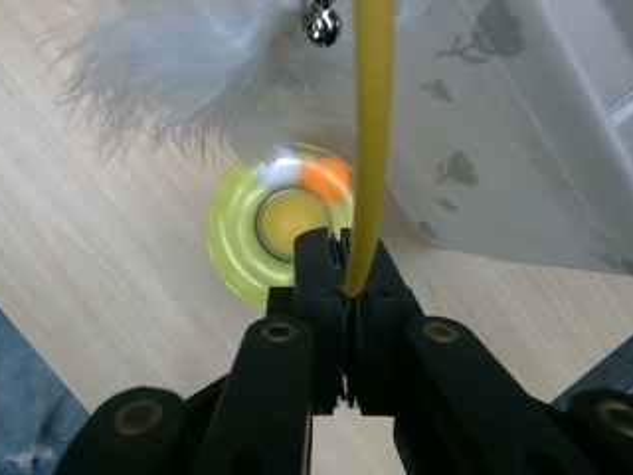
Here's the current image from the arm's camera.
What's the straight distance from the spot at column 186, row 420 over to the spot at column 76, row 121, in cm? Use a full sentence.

The segment joining the spot at column 186, row 420 and the spot at column 76, row 121 has a length of 29.5 cm.

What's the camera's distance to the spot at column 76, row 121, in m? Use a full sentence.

The spot at column 76, row 121 appears at a camera distance of 0.290 m.

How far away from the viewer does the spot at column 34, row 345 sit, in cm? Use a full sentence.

From the viewpoint of this photo, the spot at column 34, row 345 is 29.4 cm away.

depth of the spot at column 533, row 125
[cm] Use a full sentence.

The spot at column 533, row 125 is at a depth of 15.2 cm.

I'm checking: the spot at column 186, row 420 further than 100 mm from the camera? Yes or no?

no

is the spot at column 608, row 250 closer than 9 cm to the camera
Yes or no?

no

